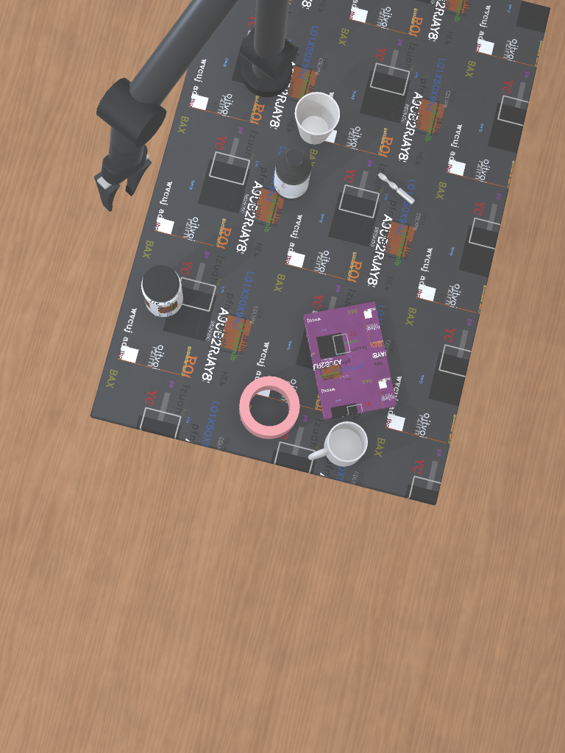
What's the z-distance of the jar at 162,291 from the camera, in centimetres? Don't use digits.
two hundred thirty-eight centimetres
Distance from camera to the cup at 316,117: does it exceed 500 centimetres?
nope
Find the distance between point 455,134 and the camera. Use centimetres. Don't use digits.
two hundred fifty-nine centimetres
